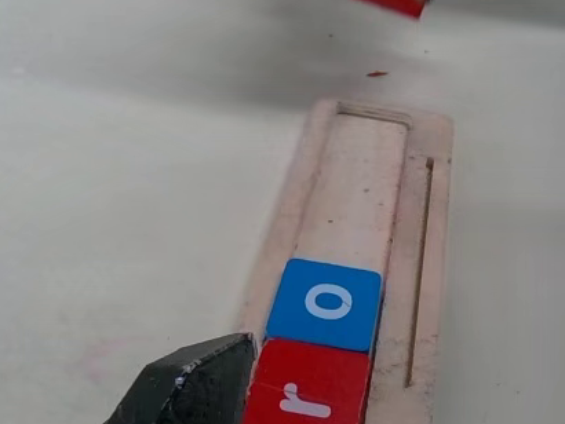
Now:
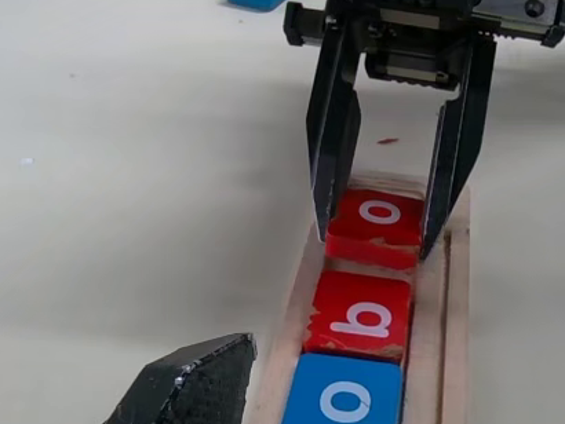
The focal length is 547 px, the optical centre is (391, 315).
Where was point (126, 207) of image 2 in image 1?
[120, 122]
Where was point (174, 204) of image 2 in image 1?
[168, 122]
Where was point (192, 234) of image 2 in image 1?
[185, 150]
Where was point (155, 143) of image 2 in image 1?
[148, 63]
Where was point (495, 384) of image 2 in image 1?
[467, 296]
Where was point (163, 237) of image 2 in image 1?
[157, 151]
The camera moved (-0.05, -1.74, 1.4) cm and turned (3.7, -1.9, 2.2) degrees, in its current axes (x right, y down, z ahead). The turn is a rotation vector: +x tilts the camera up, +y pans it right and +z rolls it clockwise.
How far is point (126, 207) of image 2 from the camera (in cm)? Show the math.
Match in image 1: (120, 122)
Lens distortion: small
Corrected for the turn = (120, 122) rotated by (-3.7, 1.9, -2.2) degrees = (141, 173)
Parallax in y = 173 - 207 = -34 px
Pixels from centre = 173 - 315 = -142 px
Depth = (focal length * move down - pixels from centre * move ahead) / parallax = (547 * (-1.74) - (-142) * 1.4) / (-34) = (-951.78 - (-198.8)) / (-34) = -752.98 / (-34) = 22.1 cm
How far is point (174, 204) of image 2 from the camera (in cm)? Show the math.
Match in image 1: (168, 122)
Lens distortion: small
Corrected for the turn = (168, 122) rotated by (-3.7, 1.9, -2.2) degrees = (187, 171)
Parallax in y = 171 - 204 = -33 px
Pixels from centre = 171 - 315 = -144 px
Depth = (focal length * move down - pixels from centre * move ahead) / parallax = (547 * (-1.74) - (-144) * 1.4) / (-33) = (-951.78 - (-201.6)) / (-33) = -750.18 / (-33) = 22.7 cm
